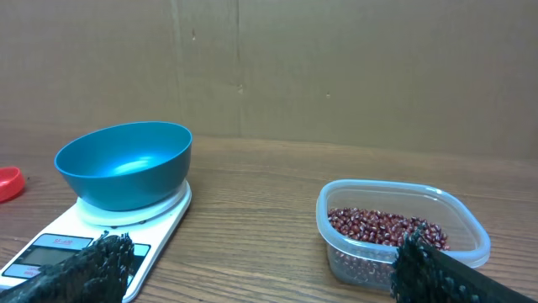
Prompt: From the tips of the fingers, how far forward along the approach axis is the bowl at pixel (x=128, y=147)?
Response: ~12.6 inches

Prompt: Tell me whether the jaws would still fall short of the scale at pixel (x=150, y=222) once pushed 6.2 inches along their axis.
Response: yes

Prompt: The scale at pixel (x=150, y=222), left or right of the fingertips, and how much?
Response: left by 5.8 inches

Prompt: Can you see if the bowl at pixel (x=128, y=147) is left of the fingertips?
Response: yes

